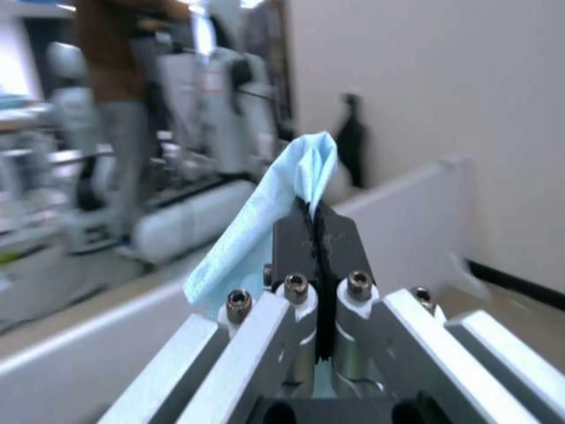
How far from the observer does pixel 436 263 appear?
1.115 m

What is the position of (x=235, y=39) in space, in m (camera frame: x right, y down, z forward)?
(-0.189, -0.516, 1.136)

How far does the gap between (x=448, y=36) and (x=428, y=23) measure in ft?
0.324

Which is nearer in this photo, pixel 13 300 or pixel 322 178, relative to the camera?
pixel 322 178

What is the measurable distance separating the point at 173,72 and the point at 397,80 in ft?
5.652

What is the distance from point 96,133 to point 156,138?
24.88 inches

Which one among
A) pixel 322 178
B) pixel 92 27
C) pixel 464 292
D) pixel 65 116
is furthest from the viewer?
pixel 65 116

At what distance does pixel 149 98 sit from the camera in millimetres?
1666

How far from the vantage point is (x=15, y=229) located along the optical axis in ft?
6.798

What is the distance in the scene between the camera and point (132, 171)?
1.631 m

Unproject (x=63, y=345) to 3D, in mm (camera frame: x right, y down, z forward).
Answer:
(-379, 172, 488)

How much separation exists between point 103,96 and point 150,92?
246 mm

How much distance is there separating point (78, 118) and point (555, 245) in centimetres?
257.3

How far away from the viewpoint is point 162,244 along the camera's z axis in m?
1.036

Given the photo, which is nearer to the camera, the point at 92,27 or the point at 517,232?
the point at 517,232

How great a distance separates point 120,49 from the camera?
5.129 ft

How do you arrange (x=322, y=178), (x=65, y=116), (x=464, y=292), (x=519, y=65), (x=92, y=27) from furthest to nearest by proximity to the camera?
(x=65, y=116)
(x=92, y=27)
(x=464, y=292)
(x=519, y=65)
(x=322, y=178)

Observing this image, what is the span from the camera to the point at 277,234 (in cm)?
11.6

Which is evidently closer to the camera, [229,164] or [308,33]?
[229,164]

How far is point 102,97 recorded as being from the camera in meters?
1.565

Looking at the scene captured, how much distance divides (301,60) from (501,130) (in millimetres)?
1209

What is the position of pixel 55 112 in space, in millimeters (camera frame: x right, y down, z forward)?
(-1522, -499, 1894)

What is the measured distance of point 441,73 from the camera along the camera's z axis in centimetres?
117.3
